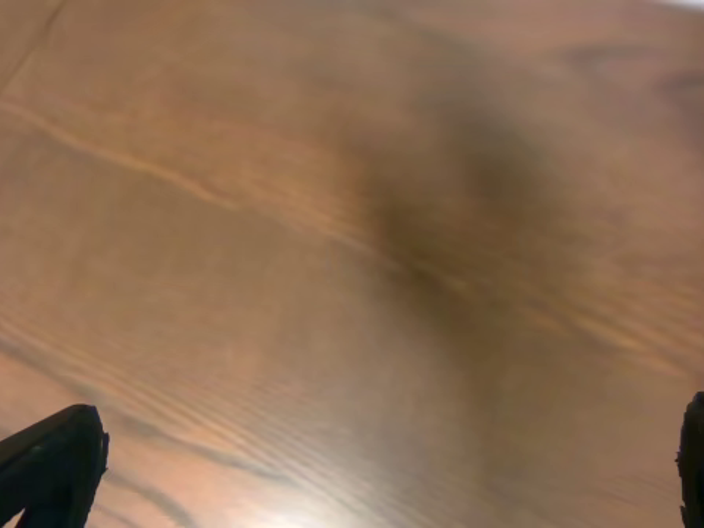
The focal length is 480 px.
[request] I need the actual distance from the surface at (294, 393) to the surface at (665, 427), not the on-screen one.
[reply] 27.1 cm
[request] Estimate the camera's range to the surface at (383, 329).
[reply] 37.8 cm
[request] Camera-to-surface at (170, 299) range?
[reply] 39.0 cm
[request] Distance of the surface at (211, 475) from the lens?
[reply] 34.9 cm
